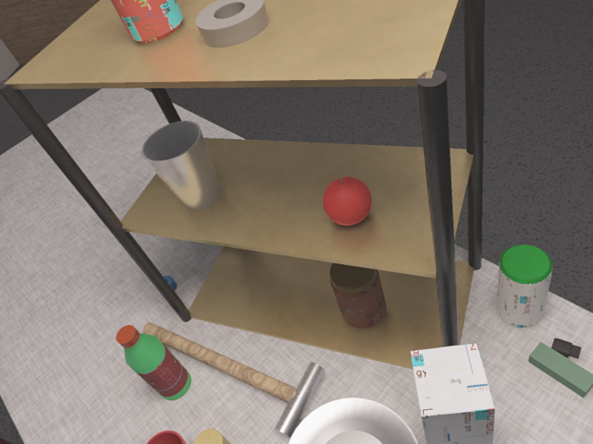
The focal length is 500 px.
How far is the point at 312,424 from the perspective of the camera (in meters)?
0.709

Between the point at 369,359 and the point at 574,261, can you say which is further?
the point at 574,261

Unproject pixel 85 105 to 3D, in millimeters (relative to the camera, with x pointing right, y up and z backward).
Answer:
(-665, 368, -1582)

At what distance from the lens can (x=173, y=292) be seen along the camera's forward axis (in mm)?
855

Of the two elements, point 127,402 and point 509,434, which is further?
point 127,402

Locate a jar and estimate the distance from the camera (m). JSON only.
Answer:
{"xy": [358, 294], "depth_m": 0.729}

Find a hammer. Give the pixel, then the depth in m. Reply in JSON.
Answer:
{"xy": [250, 377], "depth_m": 0.774}

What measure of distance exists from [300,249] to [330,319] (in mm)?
252

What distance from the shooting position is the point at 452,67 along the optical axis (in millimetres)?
2722

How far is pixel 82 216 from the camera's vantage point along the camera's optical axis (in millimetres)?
1200

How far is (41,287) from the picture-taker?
3.512ft

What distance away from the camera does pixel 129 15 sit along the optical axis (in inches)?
19.91

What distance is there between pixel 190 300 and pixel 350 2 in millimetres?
637

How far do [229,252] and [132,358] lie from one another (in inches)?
12.45

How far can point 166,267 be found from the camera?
3.326 ft

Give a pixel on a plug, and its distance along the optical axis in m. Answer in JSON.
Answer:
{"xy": [566, 348], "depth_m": 0.692}

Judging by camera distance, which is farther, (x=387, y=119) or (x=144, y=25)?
(x=387, y=119)

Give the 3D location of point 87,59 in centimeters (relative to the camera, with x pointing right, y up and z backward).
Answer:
(-22.7, 17.7, -54.5)

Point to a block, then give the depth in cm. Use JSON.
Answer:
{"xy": [562, 369], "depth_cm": 67.0}

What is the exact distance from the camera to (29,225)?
123.2 centimetres

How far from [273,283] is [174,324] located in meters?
0.196
